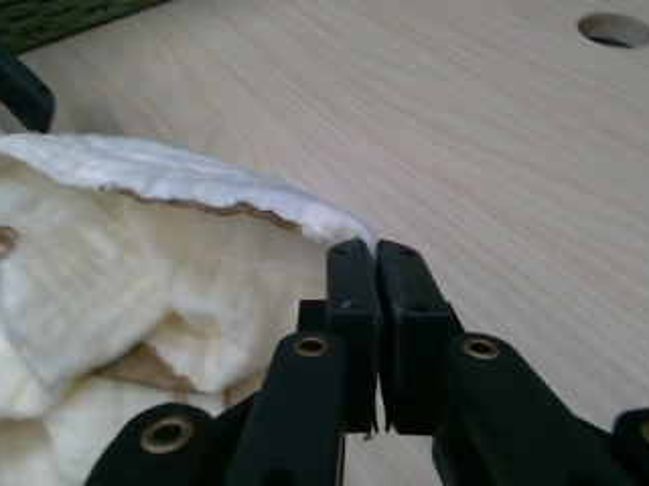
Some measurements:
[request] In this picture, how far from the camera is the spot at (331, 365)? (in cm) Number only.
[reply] 6.5
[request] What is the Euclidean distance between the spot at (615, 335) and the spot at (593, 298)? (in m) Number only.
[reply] 0.016
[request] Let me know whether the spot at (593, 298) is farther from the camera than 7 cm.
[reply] yes
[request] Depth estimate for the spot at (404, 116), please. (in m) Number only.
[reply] 0.251
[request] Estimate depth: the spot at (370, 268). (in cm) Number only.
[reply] 9.0
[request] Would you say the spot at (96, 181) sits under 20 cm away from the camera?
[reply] yes
